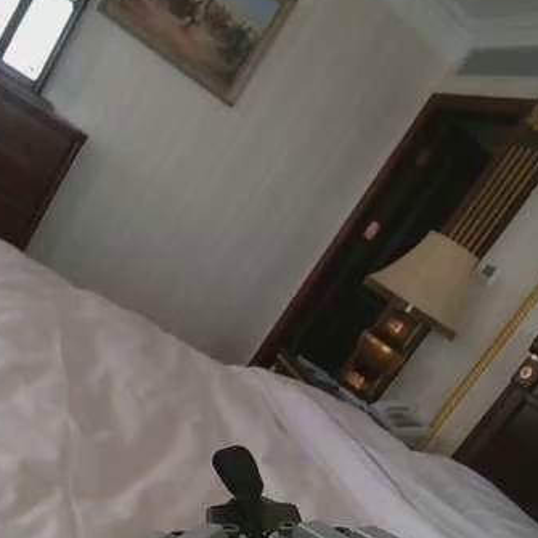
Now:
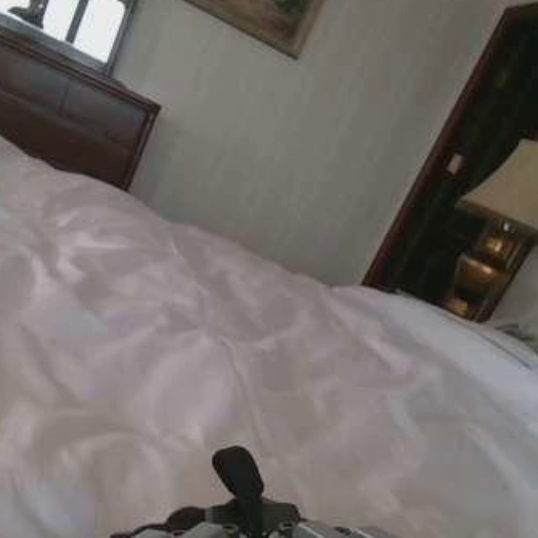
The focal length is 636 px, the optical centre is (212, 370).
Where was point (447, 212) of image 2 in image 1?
[357, 278]
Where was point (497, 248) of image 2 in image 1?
[397, 329]
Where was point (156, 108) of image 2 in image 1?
[82, 137]
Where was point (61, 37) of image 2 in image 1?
out of view
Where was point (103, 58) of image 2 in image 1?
[34, 74]
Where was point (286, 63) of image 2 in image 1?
[220, 109]
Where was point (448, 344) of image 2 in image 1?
[332, 453]
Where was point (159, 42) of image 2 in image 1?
[95, 68]
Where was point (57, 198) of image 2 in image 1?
out of view
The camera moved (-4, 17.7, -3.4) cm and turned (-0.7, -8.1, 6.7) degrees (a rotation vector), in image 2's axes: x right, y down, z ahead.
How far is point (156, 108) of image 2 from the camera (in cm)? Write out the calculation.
Same point in image 1: (82, 137)
Lens distortion: small
With the camera's turn undone = (82, 137) rotated by (0.7, 8.1, -6.7) degrees = (147, 145)
Parallax in y = 145 - 108 = 37 px
Pixels from centre = 145 - 370 = -225 px
Depth = (focal length · move down - pixels from centre · move ahead) / parallax = (636 · 17.7 - (-225) · (-3.4)) / 37 = (11257.2 - 765) / 37 = 10492.2 / 37 = 283.6 cm
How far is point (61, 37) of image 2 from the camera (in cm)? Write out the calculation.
Same point in image 1: out of view, so can't triangulate
Depth ≈ 300.6 cm
